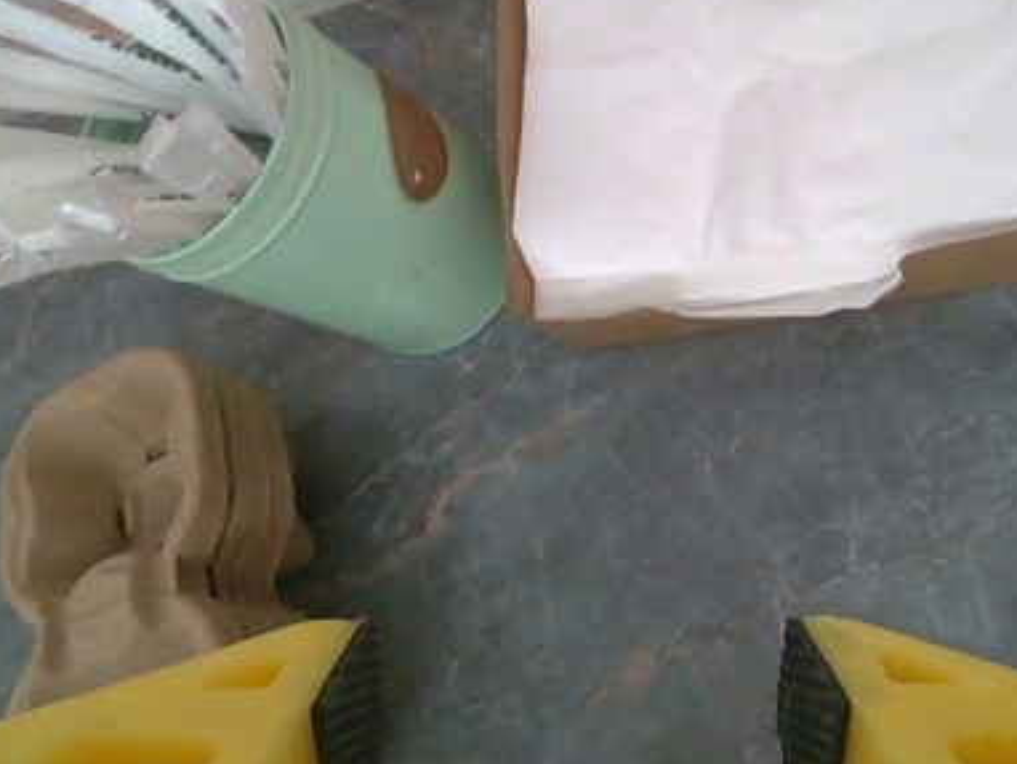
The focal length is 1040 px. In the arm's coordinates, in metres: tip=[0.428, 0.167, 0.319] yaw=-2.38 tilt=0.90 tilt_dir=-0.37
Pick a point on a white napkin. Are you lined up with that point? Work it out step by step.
White napkin: at (797, 83)
Going straight down, the gripper lands at: (1010, 643)
Error right in the picture ≈ -0.043 m
Error up in the picture ≈ 0.194 m
Picture right, in the arm's axes = (cos(yaw), sin(yaw)) = (cos(-2.38), sin(-2.38)) = (-0.724, -0.690)
Picture up, in the arm's axes = (-sin(yaw), cos(yaw)) = (0.690, -0.724)
Move = error right × picture right + error up × picture up = -0.043 × (-0.724, -0.690) + 0.194 × (0.690, -0.724) = (0.165, -0.111) m
Target = tip + move = (0.428, 0.167) + (0.165, -0.111) = (0.593, 0.056) m
Distance to move = √(0.165² + (-0.111)²) = 0.199 m
Lined up (within 0.02 m)? 0.199 ≥ 0.02, so no
